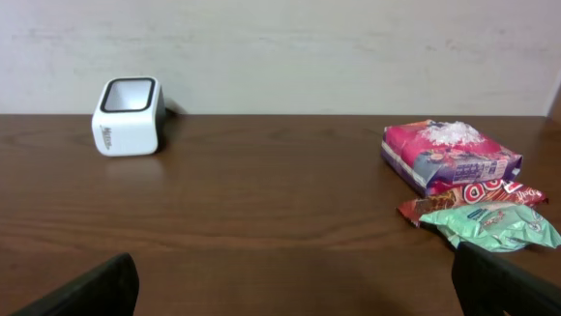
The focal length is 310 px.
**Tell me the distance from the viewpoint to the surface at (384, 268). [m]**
0.302

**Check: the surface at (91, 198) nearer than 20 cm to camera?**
no

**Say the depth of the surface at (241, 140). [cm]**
52.9

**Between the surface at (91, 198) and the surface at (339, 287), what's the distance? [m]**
0.318

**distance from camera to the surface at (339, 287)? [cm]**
28.3

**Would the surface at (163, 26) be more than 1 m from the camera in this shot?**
no

